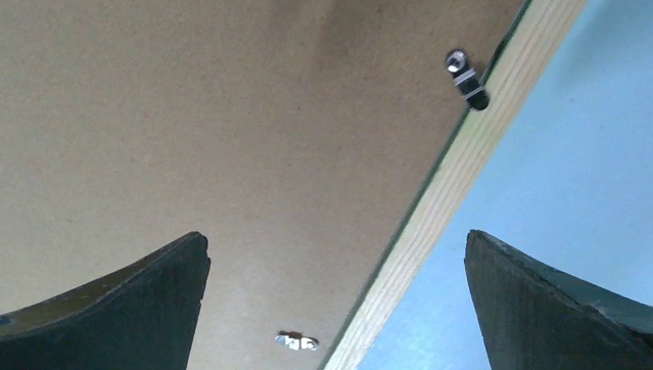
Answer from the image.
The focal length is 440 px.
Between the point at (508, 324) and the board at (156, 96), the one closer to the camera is the point at (508, 324).
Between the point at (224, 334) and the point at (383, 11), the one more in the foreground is the point at (383, 11).
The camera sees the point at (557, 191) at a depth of 181 millimetres.
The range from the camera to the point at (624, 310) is 79 millimetres.
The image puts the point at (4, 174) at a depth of 245 millimetres.
